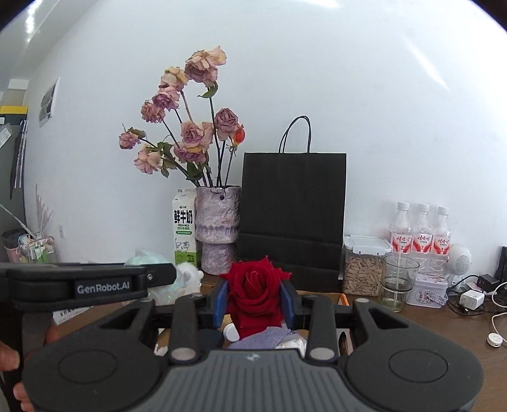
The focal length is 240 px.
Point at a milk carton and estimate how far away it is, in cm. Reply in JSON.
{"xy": [183, 231], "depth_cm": 66.9}
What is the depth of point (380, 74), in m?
0.475
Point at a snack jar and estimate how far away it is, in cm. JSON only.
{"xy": [362, 266], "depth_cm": 49.4}
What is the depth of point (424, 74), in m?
0.422
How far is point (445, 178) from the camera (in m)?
0.468
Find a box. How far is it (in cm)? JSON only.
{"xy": [343, 297], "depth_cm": 36.4}
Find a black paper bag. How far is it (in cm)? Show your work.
Location: (293, 209)
Edge pixels: (240, 200), (344, 205)
Size in the image = sqrt((344 - 240)^2 + (205 - 200)^2) = 104 px
Physical size: about 24.5 cm
Depth = focal length * physical size / size in the image = 240 * 24.5 / 104 = 56.5 cm
